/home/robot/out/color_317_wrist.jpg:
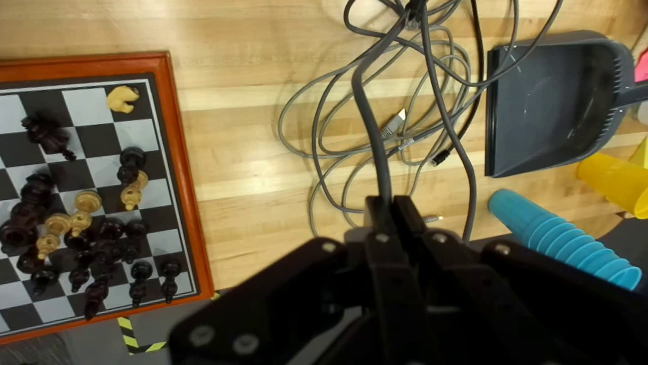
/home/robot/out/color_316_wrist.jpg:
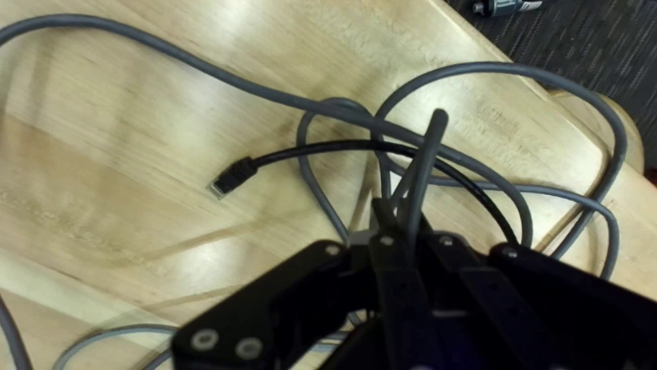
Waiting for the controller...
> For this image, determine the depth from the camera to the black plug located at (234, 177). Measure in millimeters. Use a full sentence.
The distance between the lens and the black plug located at (234, 177) is 221 mm.
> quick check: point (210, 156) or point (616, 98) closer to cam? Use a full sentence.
The nearer to the camera, of point (210, 156) and point (616, 98), is point (210, 156).
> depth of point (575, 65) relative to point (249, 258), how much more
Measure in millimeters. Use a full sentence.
The depth gap between point (249, 258) and the farther point (575, 65) is 1033 mm.
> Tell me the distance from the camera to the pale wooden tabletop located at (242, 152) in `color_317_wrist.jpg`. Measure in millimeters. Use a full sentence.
Looking through the camera, the pale wooden tabletop located at (242, 152) in `color_317_wrist.jpg` is about 495 mm away.
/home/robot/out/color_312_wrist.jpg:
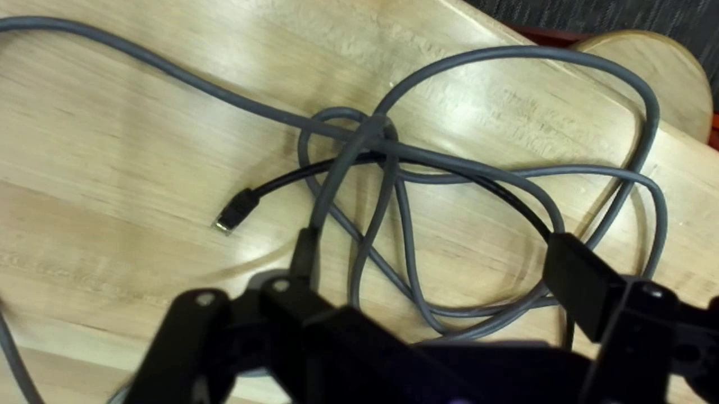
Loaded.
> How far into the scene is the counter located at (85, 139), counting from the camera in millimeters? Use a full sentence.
The depth of the counter located at (85, 139) is 214 mm.
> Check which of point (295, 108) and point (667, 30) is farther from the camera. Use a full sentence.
Of point (295, 108) and point (667, 30), the one sitting further away is point (667, 30).
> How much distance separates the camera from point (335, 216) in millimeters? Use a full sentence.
Point (335, 216) has a depth from the camera of 244 mm.
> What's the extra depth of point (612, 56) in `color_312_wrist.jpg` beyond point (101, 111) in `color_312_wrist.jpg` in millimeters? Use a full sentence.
The offset in depth of point (612, 56) in `color_312_wrist.jpg` relative to point (101, 111) in `color_312_wrist.jpg` is 352 mm.
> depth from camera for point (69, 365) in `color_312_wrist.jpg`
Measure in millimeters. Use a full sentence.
Point (69, 365) in `color_312_wrist.jpg` sits 257 mm from the camera.
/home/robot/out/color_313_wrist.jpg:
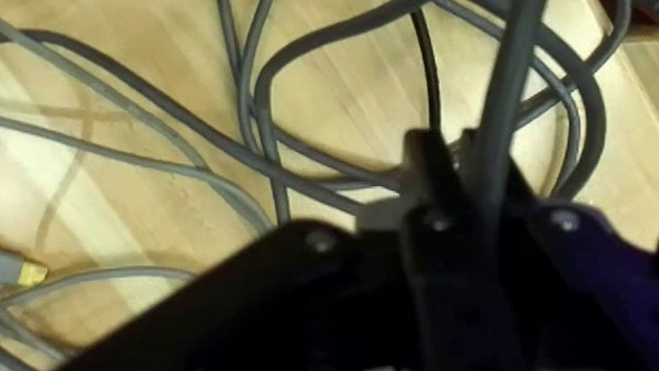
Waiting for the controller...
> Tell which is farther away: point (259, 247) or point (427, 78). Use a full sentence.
Of point (259, 247) and point (427, 78), the camera is farther from point (427, 78).
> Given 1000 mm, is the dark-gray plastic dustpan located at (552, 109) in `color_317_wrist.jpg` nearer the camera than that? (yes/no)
yes
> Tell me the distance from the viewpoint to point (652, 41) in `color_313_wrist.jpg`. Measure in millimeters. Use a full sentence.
The range from the camera to point (652, 41) in `color_313_wrist.jpg` is 708 mm.
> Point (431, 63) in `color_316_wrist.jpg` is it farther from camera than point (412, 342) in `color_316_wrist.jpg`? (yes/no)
yes
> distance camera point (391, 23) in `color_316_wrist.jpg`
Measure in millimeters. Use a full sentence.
By my estimate, point (391, 23) in `color_316_wrist.jpg` is 213 mm from the camera.
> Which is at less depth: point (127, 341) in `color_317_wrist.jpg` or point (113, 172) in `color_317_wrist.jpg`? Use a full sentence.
Looking at point (127, 341) in `color_317_wrist.jpg` and point (113, 172) in `color_317_wrist.jpg`, what sits nearer the lens is point (113, 172) in `color_317_wrist.jpg`.
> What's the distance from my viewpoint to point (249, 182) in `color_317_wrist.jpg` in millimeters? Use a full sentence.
Measured from the camera, point (249, 182) in `color_317_wrist.jpg` is 519 mm away.
